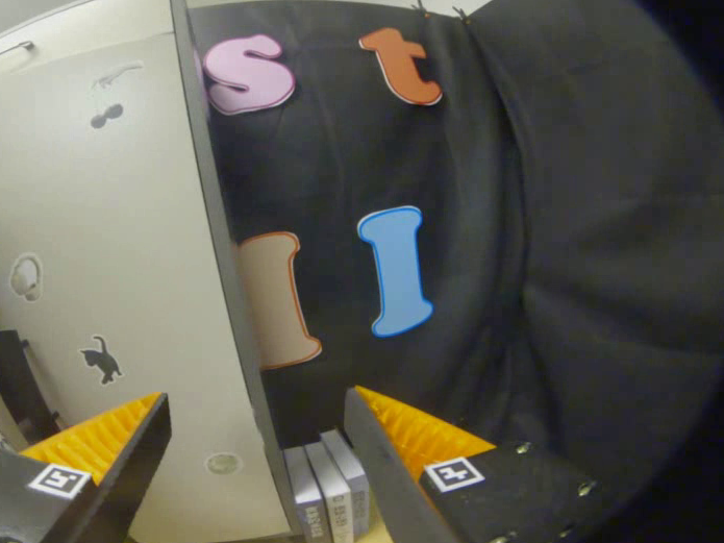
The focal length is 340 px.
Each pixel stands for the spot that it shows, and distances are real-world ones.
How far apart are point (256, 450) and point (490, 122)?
2.912ft

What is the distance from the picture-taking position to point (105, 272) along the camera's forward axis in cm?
24.6

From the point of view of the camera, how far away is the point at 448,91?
0.697 meters

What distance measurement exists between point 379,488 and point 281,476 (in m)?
0.288

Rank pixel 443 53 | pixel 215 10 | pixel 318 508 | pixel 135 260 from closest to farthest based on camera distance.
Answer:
1. pixel 135 260
2. pixel 318 508
3. pixel 215 10
4. pixel 443 53

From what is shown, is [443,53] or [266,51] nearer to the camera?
[266,51]

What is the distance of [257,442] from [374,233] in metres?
0.471

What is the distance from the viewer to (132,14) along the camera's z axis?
22.2cm

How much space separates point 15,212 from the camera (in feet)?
0.654

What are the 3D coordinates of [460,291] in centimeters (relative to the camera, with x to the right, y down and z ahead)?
(22.5, 5.0, 73.3)

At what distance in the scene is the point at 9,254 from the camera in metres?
0.202

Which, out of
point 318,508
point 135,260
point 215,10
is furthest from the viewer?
point 215,10

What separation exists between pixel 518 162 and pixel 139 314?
0.899 metres

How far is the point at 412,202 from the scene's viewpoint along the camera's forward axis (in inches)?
26.62

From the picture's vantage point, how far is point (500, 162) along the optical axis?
2.454 ft

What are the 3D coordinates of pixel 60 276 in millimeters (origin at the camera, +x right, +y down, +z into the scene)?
(-288, 10, 230)

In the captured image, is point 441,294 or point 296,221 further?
point 441,294

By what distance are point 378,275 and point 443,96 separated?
503mm

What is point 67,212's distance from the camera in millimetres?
224

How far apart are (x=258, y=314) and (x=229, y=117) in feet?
1.440

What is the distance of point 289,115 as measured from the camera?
1.899 ft

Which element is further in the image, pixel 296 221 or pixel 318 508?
pixel 296 221

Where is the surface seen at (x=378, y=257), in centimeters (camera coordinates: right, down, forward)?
(3.4, -3.0, 66.6)
